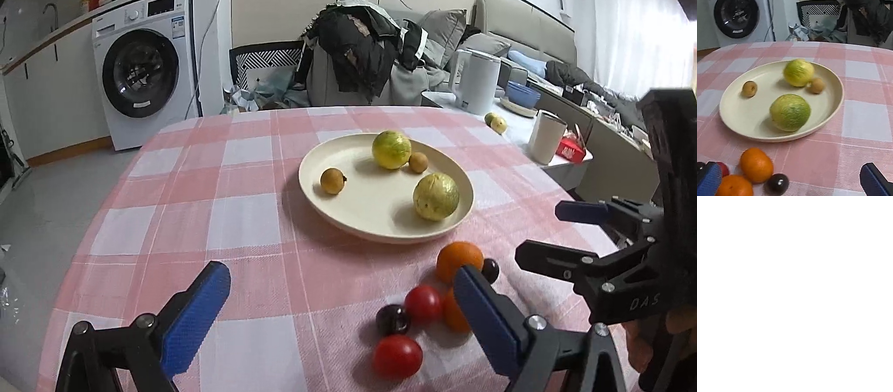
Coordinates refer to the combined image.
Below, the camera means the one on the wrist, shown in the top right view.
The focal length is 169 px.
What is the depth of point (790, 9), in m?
1.290
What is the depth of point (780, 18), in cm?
125.3
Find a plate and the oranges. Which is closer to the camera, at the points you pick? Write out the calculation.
Plate: at (739, 117), depth ~ 25.8 cm
Oranges: at (755, 164), depth ~ 16.1 cm
Comparison: 16.1 < 25.8
Closer to the camera: oranges
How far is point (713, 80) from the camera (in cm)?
37.1
